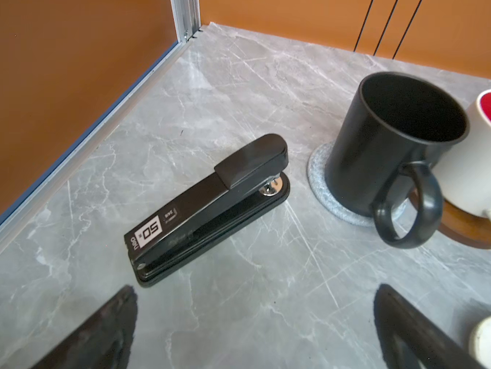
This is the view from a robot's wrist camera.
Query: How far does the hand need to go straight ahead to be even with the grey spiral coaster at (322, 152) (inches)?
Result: 7.7 in or so.
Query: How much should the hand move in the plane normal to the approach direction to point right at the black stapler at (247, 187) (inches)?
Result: The gripper should go 0.2 in left and 0.8 in down.
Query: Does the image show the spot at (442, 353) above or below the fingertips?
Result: The spot at (442, 353) appears below the fingertips in the image.
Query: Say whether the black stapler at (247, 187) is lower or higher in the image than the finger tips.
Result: In the image, the black stapler at (247, 187) appears higher than the finger tips.
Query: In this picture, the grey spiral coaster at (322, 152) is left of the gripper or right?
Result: Right!
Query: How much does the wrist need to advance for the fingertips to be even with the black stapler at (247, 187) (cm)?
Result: Approximately 10.8 cm.
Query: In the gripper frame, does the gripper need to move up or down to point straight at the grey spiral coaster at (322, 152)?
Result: Shift down.
